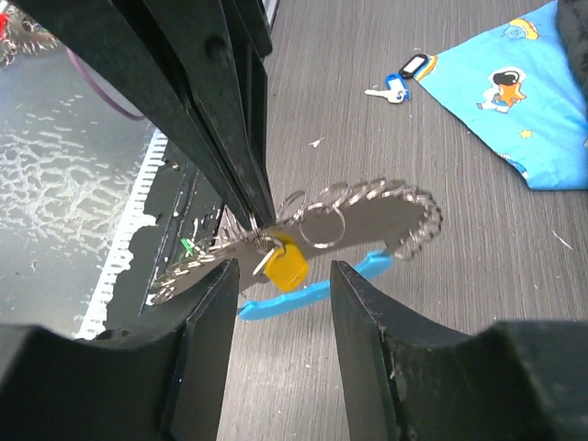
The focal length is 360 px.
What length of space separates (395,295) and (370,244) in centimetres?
6.0

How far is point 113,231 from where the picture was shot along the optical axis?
450mm

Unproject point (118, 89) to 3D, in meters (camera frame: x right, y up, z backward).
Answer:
(-0.056, 0.045, -0.119)

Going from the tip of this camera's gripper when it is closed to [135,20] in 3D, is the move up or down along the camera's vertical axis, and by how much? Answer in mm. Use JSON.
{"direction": "up", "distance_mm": 78}

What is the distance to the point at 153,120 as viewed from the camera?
0.129 meters

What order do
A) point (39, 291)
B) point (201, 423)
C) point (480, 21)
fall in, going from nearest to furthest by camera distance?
point (201, 423), point (39, 291), point (480, 21)

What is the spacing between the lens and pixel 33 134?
542mm

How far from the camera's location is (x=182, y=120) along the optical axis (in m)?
0.130

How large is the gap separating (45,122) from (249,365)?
486mm

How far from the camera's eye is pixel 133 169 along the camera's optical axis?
48.7 cm

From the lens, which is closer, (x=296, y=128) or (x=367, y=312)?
(x=367, y=312)

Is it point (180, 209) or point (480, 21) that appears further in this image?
point (480, 21)

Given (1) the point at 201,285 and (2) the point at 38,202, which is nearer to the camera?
(1) the point at 201,285

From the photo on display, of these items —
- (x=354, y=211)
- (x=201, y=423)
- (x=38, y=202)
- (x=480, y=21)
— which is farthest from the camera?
(x=480, y=21)

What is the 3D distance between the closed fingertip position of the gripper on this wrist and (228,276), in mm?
30

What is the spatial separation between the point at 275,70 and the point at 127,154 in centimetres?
24.6

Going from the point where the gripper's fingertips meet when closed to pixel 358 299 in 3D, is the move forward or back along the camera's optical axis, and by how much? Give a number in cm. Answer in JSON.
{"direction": "back", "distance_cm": 5.1}

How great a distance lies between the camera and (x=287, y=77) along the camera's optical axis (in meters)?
0.524

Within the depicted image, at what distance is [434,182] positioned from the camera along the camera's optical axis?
421mm

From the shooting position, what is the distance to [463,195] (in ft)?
1.342

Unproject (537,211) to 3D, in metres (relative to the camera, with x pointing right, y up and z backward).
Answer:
(0.270, 0.014, -0.389)

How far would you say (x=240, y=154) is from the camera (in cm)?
14.2

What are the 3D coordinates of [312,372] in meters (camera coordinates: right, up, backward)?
(0.023, -0.145, -0.353)

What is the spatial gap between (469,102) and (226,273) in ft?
1.471

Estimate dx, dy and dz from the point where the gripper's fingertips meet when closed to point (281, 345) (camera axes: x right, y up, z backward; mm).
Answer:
(-5, -106, -218)

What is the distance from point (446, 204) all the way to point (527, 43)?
0.270 meters

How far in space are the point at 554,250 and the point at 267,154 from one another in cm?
34.0
